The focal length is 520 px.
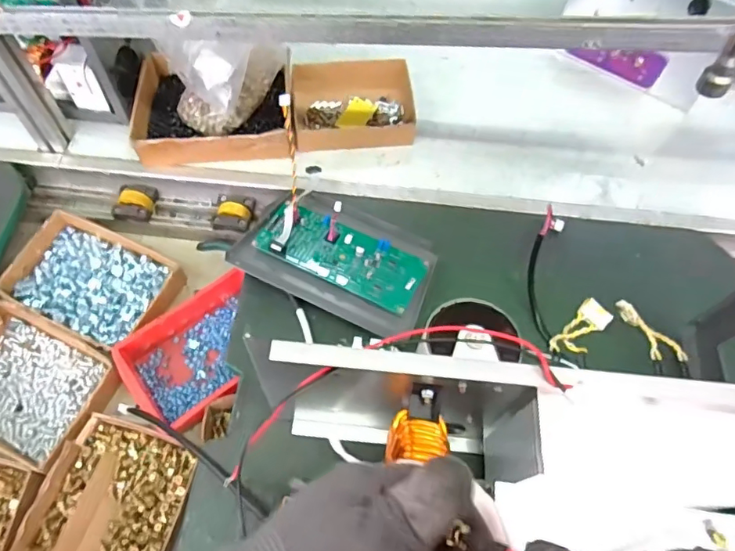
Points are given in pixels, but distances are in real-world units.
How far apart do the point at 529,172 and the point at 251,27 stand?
0.43 metres

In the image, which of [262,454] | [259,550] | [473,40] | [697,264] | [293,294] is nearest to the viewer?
[259,550]

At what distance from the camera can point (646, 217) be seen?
734mm

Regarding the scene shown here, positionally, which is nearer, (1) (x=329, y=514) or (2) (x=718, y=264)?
(1) (x=329, y=514)

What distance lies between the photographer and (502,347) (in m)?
0.43

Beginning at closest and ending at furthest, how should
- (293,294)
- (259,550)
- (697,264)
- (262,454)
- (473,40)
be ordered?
(259,550), (473,40), (262,454), (293,294), (697,264)

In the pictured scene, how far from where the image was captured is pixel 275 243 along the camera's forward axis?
0.61m

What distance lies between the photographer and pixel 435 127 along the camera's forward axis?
0.79 m

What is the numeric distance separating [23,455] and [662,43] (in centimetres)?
79.7

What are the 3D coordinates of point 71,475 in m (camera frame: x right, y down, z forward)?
(-0.342, 0.231, 0.577)

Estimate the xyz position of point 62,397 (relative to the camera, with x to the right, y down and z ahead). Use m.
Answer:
(-0.392, 0.158, 0.641)

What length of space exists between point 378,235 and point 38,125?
19.74 inches

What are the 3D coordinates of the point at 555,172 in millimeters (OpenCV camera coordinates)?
(258, -143, 755)

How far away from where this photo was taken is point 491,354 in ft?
1.39

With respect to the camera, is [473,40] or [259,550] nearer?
[259,550]

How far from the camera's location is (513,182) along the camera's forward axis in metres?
0.74

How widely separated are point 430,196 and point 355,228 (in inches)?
5.22

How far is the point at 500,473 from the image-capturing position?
500mm

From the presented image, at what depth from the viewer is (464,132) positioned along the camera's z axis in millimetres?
796

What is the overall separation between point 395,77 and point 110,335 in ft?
1.83

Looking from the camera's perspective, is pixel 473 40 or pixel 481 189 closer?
pixel 473 40

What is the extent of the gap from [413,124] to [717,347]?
46.2 centimetres

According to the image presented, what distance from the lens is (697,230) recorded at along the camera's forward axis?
730 millimetres
